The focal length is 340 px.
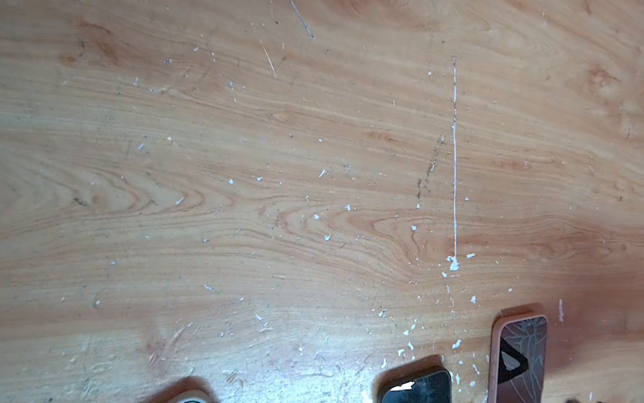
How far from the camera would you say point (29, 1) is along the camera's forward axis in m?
0.224

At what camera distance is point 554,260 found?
34.0 centimetres

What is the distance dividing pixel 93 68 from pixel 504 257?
13.95 inches

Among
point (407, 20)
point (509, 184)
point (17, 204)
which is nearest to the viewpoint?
point (17, 204)

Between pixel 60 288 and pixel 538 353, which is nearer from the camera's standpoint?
pixel 60 288

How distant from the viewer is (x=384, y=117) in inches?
10.98

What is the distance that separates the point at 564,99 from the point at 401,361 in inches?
12.24

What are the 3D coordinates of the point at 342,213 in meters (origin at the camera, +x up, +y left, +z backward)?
(-0.009, -0.019, -0.273)

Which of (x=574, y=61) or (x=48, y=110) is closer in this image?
(x=48, y=110)

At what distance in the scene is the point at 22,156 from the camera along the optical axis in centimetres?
22.5

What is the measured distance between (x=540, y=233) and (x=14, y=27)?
43.1 centimetres

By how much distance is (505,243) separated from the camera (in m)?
0.320

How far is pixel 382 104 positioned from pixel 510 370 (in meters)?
0.290

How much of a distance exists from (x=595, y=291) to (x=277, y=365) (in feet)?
1.281

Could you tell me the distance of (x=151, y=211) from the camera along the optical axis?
0.789ft

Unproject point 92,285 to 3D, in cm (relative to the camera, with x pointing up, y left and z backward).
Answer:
(-4.9, 13.6, -23.4)

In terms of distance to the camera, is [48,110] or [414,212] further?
[414,212]

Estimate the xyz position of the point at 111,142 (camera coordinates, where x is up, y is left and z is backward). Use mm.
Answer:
(31, 122, -234)

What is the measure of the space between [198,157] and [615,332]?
527 mm

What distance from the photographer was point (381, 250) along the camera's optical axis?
283 mm

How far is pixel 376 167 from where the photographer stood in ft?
0.914

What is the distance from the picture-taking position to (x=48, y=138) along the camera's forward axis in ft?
0.746

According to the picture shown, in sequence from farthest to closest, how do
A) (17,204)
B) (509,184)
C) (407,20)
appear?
(509,184), (407,20), (17,204)
